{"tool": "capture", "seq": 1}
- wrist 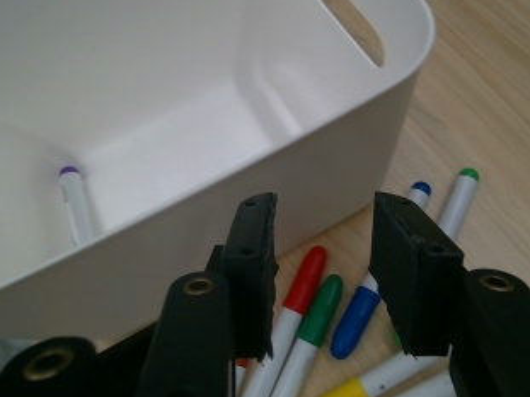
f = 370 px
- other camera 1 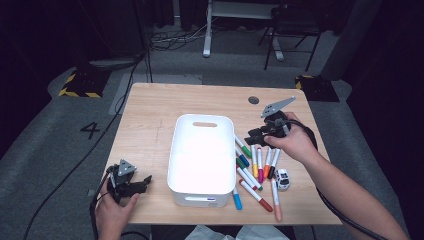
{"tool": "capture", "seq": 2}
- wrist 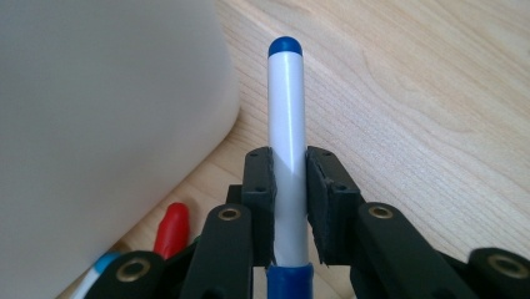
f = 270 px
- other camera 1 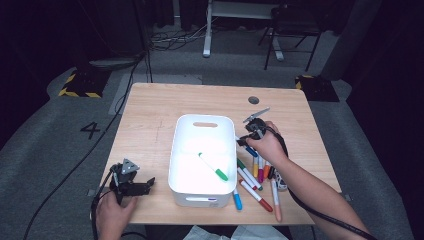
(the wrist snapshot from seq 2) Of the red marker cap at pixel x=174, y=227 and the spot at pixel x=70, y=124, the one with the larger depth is the red marker cap at pixel x=174, y=227.
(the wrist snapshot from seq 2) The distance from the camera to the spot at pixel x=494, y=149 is 14.3 cm.
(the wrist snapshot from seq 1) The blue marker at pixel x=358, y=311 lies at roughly 23.1 cm from the camera.
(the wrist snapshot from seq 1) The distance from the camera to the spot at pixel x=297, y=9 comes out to 26.2 cm.
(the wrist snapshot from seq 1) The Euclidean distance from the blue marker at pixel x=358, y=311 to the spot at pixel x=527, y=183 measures 15.8 cm.
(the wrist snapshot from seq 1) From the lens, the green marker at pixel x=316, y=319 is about 23.5 cm away.
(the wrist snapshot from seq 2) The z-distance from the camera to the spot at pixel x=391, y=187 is 14.4 cm.
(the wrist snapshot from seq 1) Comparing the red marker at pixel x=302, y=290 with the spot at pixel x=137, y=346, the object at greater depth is the red marker at pixel x=302, y=290.
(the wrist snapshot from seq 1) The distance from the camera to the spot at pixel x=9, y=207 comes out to 25.9 cm.
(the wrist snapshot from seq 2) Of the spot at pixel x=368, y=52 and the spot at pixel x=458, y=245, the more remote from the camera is the spot at pixel x=368, y=52.
